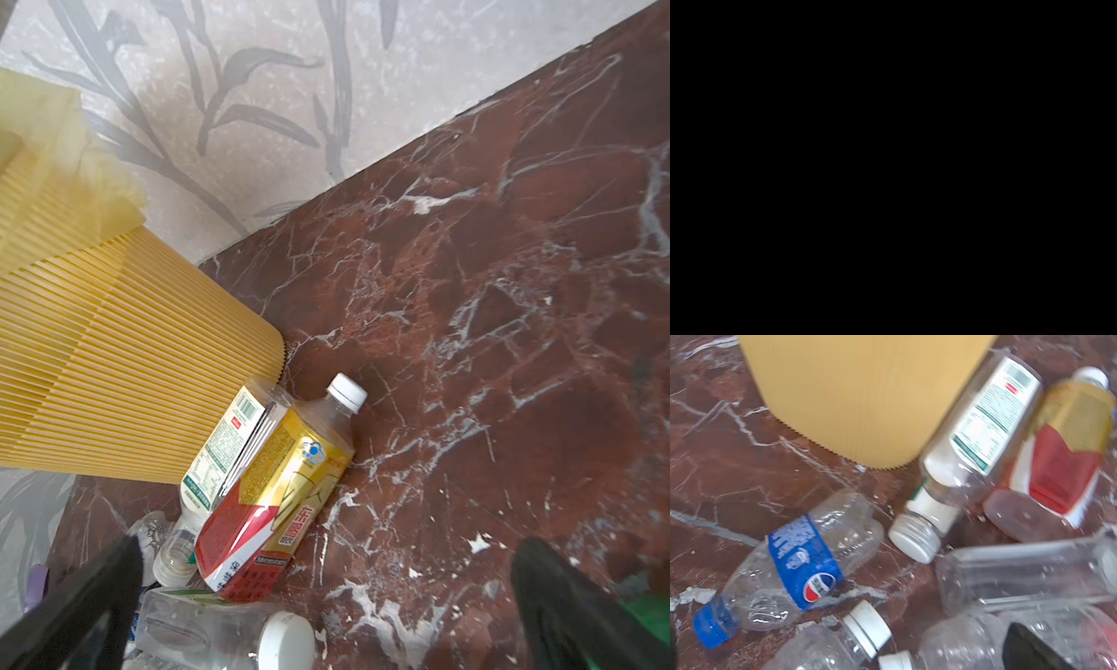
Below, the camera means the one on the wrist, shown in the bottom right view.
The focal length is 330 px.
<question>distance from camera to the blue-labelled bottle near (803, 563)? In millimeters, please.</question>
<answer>That's 247 millimeters.</answer>
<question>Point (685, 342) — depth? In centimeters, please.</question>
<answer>The depth is 34.5 centimeters.</answer>
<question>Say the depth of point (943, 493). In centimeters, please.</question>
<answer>28.7 centimeters, roughly.</answer>
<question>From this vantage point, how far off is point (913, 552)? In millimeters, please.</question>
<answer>Looks like 288 millimeters.</answer>
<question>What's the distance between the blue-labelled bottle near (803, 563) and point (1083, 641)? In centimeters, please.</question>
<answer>Straight line: 19.3 centimeters.</answer>
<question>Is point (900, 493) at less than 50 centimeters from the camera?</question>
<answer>Yes</answer>
